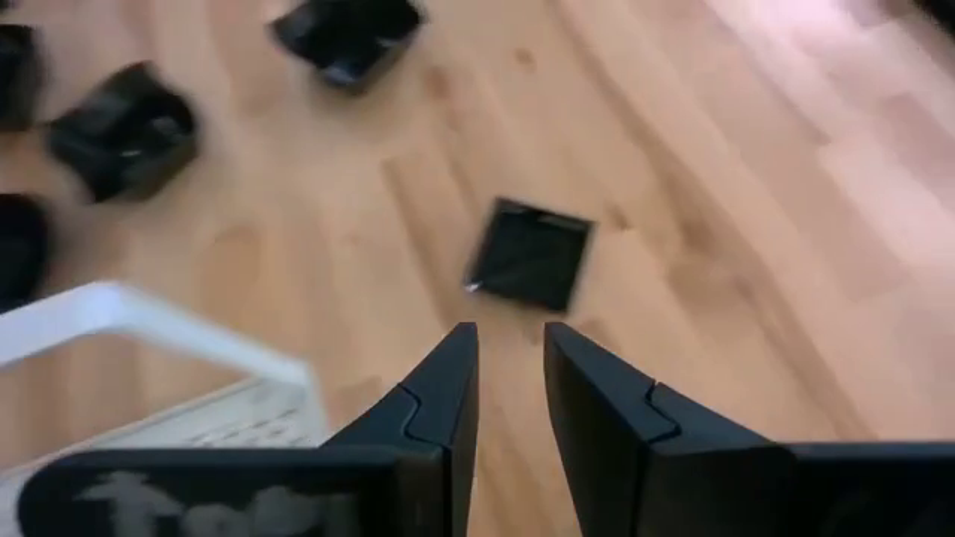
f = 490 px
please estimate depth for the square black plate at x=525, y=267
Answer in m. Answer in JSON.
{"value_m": 0.286}
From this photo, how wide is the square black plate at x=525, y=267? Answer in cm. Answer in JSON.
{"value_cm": 5.9}
